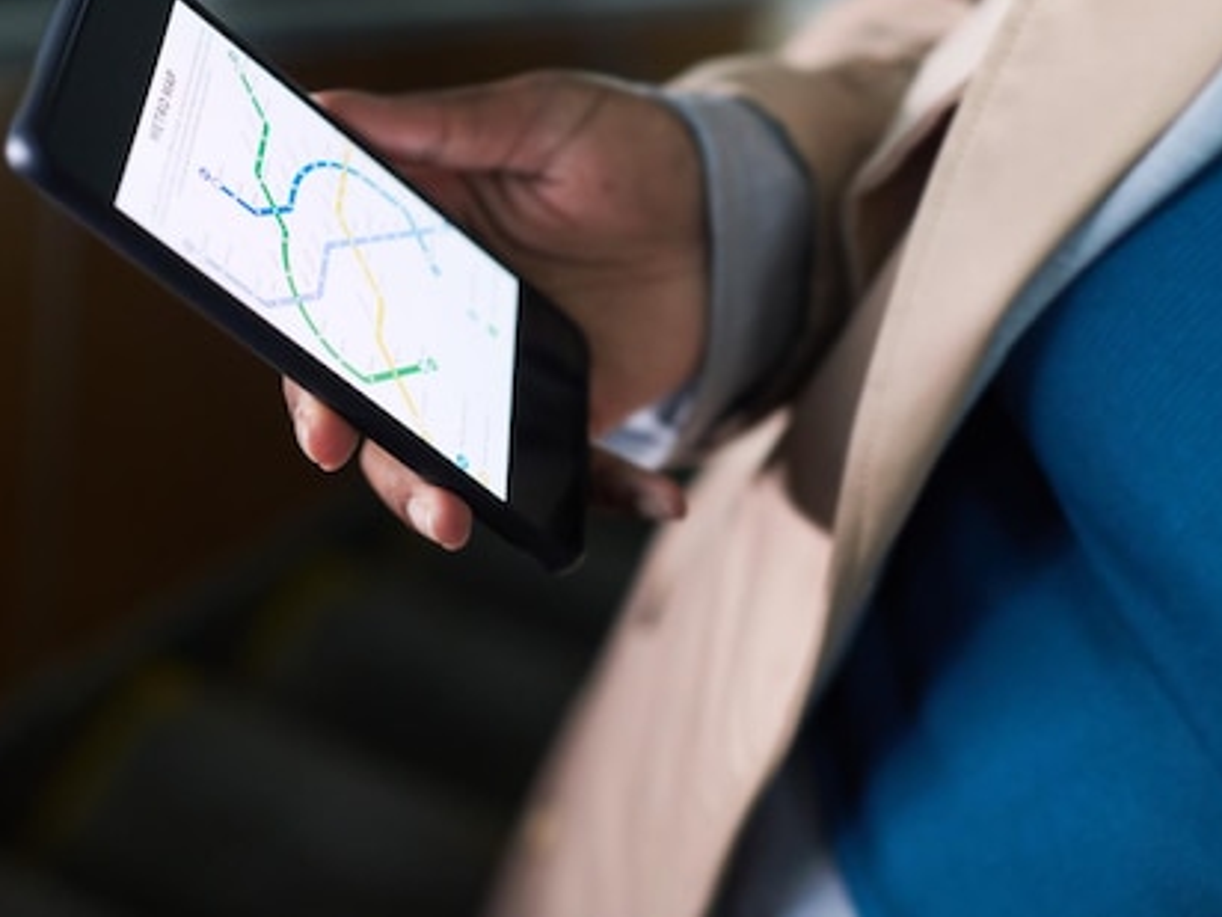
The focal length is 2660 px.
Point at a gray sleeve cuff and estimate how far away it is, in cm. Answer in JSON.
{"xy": [737, 274], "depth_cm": 55.1}
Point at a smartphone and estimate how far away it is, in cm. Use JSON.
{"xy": [304, 244], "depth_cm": 48.8}
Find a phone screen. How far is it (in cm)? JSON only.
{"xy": [327, 244], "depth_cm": 49.5}
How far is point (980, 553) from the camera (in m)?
0.506
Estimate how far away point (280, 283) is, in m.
0.474
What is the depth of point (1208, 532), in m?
0.433
